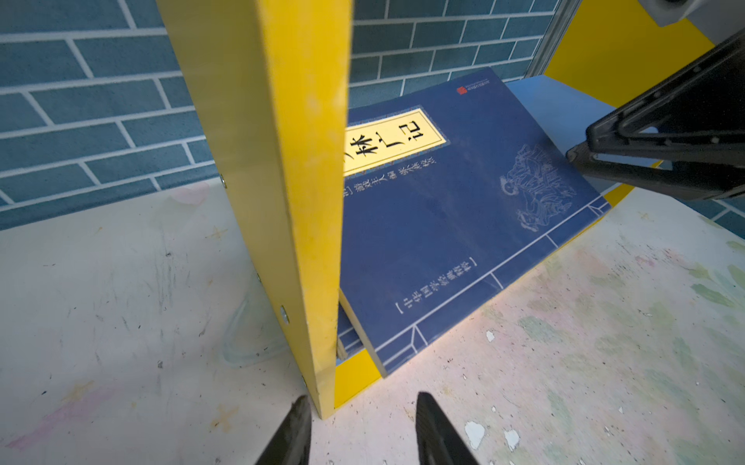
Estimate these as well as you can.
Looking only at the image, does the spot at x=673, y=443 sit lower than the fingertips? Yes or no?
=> yes
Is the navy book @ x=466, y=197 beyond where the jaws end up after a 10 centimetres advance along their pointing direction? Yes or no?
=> no
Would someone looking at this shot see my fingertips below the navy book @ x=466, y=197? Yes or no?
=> yes
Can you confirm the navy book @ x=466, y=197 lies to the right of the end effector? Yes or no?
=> yes
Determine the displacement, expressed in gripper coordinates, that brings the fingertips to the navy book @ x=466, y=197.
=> right: 5.9 centimetres, then up: 4.9 centimetres, then forward: 7.8 centimetres
